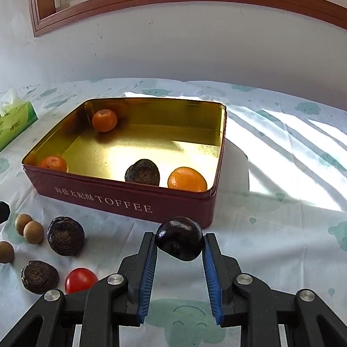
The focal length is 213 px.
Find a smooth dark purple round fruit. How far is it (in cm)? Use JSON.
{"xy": [180, 237], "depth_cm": 10.9}
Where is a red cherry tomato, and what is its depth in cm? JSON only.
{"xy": [81, 280], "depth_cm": 14.0}
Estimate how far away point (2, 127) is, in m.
0.314
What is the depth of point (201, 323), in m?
0.139
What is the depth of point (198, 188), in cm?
20.1
